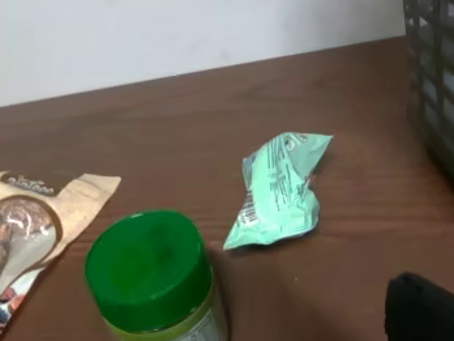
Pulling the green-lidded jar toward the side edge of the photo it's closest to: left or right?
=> left
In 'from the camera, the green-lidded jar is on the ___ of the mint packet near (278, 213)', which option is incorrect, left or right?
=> right
